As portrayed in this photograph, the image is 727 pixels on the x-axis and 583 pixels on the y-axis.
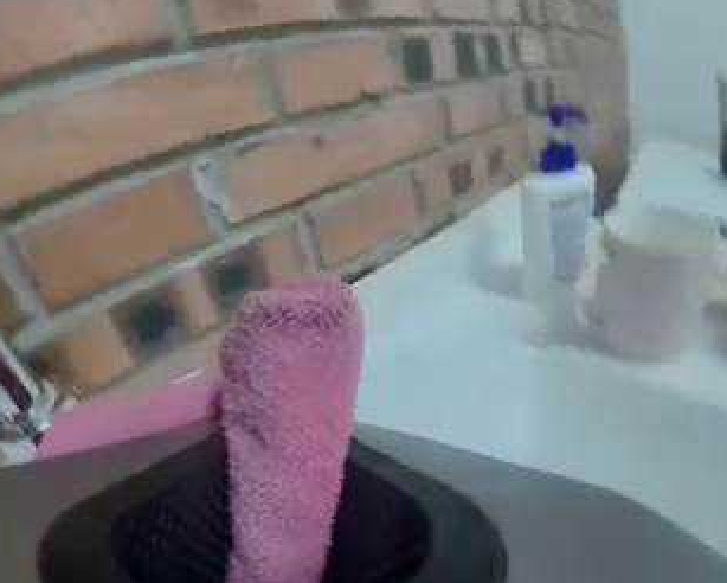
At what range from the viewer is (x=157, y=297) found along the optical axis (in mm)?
195

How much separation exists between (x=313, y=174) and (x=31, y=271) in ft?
0.626

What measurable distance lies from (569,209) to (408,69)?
171mm

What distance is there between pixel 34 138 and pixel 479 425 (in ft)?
0.979

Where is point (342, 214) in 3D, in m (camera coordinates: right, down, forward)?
(-0.015, -0.059, 0.270)

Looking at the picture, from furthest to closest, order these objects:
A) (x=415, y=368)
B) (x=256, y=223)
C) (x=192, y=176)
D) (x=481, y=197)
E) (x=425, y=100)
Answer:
1. (x=481, y=197)
2. (x=425, y=100)
3. (x=415, y=368)
4. (x=256, y=223)
5. (x=192, y=176)

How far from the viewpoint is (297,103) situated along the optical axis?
0.706 feet

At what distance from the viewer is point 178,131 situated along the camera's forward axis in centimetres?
17.2

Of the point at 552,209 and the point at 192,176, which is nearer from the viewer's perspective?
the point at 192,176

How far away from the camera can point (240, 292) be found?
0.233m

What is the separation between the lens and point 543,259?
287 mm

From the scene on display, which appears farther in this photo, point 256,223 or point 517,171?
point 517,171

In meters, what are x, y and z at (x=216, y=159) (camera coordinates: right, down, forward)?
(-0.087, -0.079, 0.193)

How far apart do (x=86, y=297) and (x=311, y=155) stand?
0.569 ft

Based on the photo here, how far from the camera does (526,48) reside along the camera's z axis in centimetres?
37.7

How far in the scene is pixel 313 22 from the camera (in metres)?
0.202

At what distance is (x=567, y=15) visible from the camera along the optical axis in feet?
1.424

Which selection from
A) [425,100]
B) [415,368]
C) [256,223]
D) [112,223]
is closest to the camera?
[112,223]

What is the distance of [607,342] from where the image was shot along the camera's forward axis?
250 millimetres

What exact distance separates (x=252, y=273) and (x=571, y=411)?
0.225m

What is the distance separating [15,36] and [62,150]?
6.7 centimetres

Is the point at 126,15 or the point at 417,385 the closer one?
the point at 126,15

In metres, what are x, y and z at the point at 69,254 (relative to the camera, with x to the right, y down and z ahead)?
(-0.159, -0.017, 0.153)
